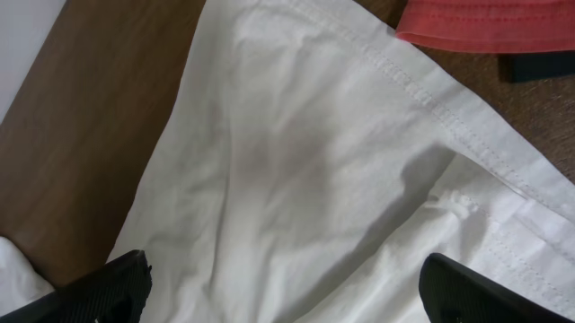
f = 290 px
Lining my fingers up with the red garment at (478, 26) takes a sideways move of 91 mm right.
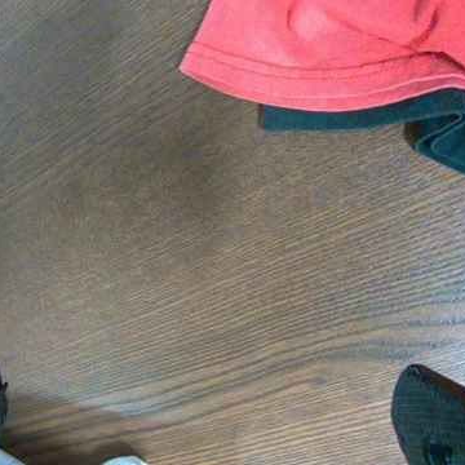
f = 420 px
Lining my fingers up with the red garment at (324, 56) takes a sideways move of 62 mm right.
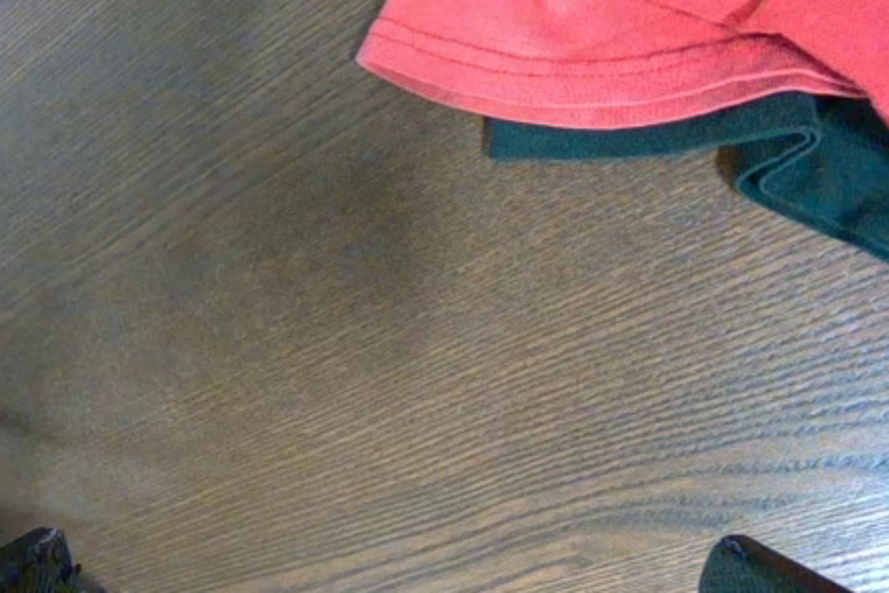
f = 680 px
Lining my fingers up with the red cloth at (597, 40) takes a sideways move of 64 mm right.
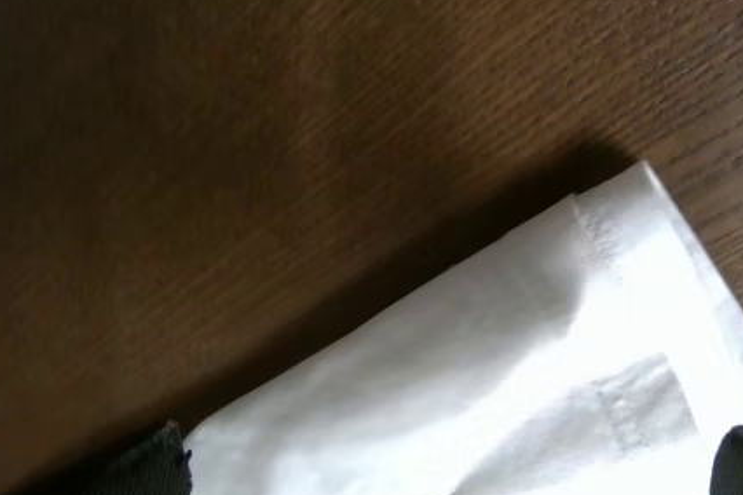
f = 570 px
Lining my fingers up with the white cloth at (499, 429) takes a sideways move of 13 mm right.
